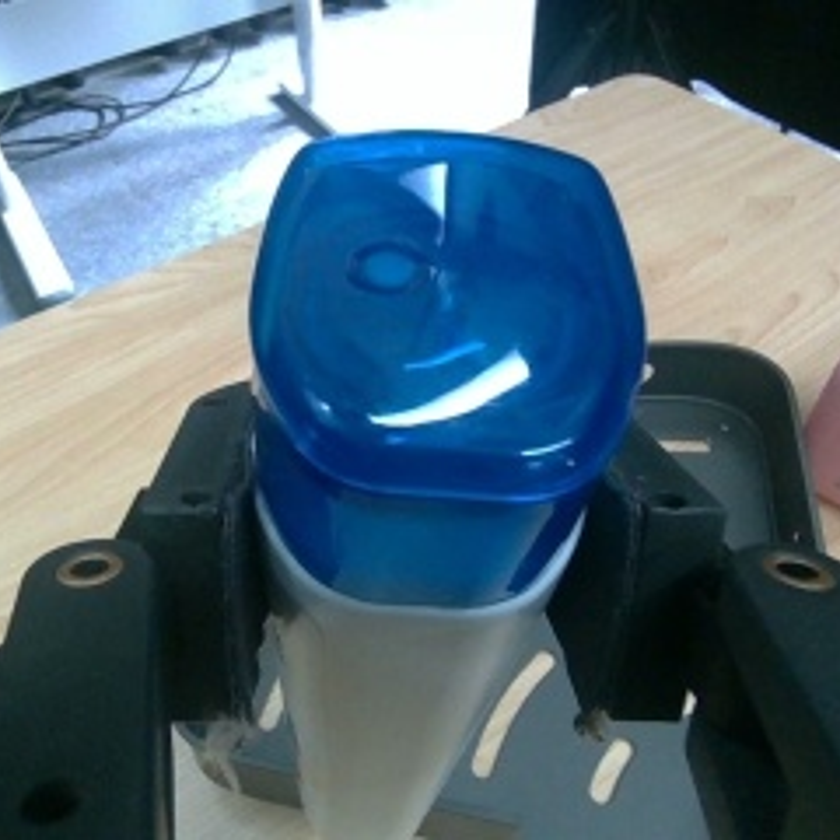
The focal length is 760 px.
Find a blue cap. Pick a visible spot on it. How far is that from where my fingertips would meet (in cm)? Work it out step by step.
Where the fingertips would meet: pixel (394, 471), depth ≈ 11.4 cm
Blue cap: pixel (449, 309), depth ≈ 7.5 cm
Forward = object depth - fingertip depth = 7.5 - 11.4 = -3.9 cm
Right of the fingertips ≈ 0.2 cm
Down from the fingertips ≈ -1.8 cm
Straight-line distance = √(forward² + right² + down²) = √((-3.9)² + 0.2² + (-1.8)²) = 4.3 cm
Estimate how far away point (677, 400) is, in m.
0.37
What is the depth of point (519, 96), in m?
1.79
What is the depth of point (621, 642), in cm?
8.1
